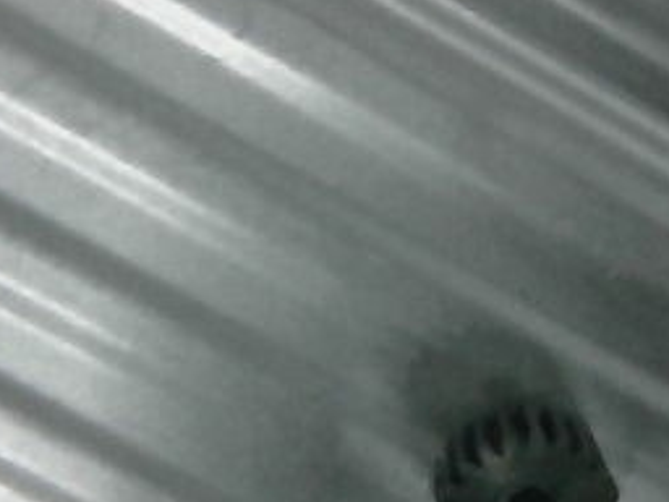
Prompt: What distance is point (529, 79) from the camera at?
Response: 144 mm

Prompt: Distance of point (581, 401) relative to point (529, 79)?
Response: 41 mm

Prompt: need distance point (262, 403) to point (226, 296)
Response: 14 mm

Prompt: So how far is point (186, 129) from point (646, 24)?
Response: 56 mm

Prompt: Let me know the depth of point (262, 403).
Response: 152 mm

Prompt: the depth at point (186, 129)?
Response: 147 mm

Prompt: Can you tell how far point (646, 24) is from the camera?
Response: 142 mm

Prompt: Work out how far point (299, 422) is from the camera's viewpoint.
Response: 153 mm

